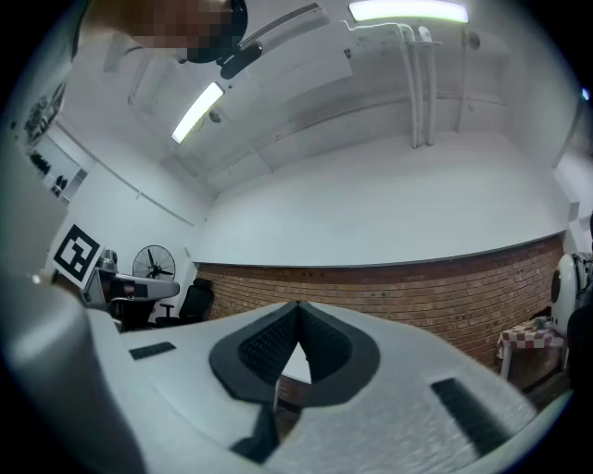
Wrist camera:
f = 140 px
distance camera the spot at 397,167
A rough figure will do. Approximately 122 centimetres.
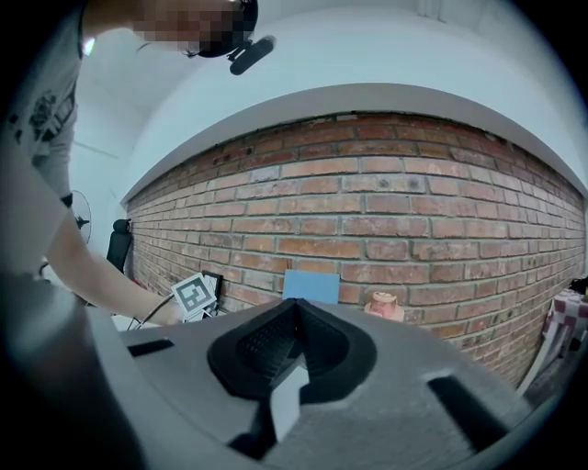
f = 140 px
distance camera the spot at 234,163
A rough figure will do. Approximately 49 centimetres.
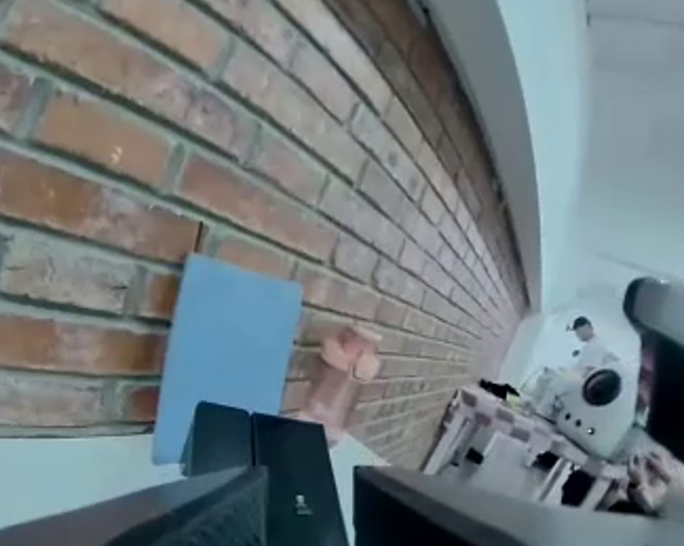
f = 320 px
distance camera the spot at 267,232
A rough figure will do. Approximately 35 centimetres.
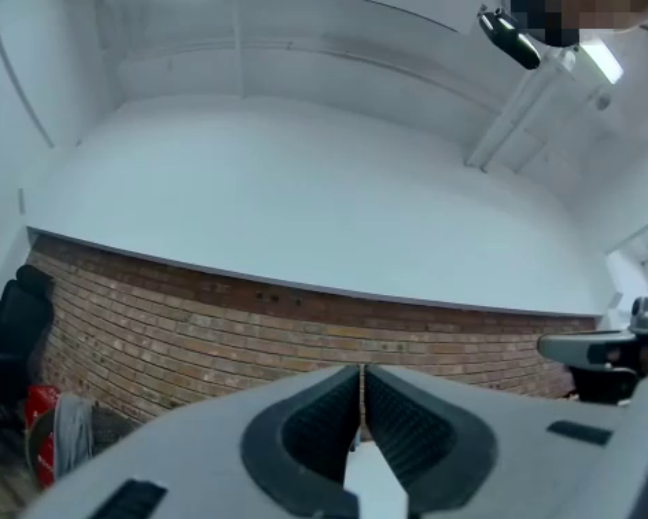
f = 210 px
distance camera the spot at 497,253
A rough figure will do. Approximately 107 centimetres.
